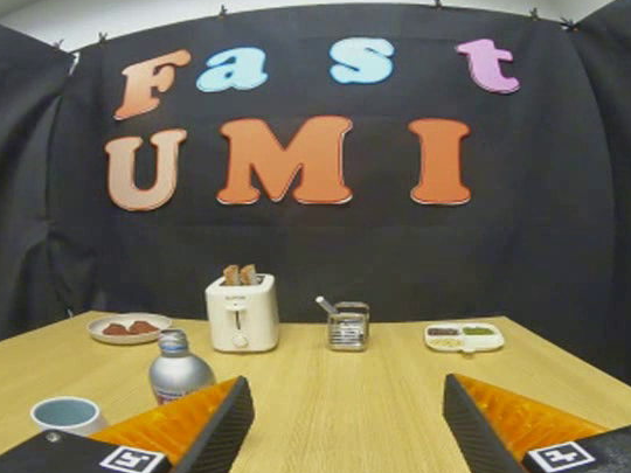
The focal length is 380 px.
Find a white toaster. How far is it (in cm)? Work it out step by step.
Location: (242, 311)
Edges: (208, 317), (277, 310)
Apparent span = sqrt((277 - 208)**2 + (317 - 310)**2) = 69 px
True span ~ 15.0 cm
Distance = focal length * true span / apparent span = 380 * 15.0 / 69 = 82.6 cm
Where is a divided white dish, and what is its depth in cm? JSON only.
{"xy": [464, 336], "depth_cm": 74.1}
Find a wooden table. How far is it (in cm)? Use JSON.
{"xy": [338, 470], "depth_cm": 34.2}
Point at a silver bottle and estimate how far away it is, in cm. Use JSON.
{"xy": [179, 368], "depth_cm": 38.3}
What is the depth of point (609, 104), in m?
0.824
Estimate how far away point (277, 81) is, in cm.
97.5
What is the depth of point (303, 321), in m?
0.979
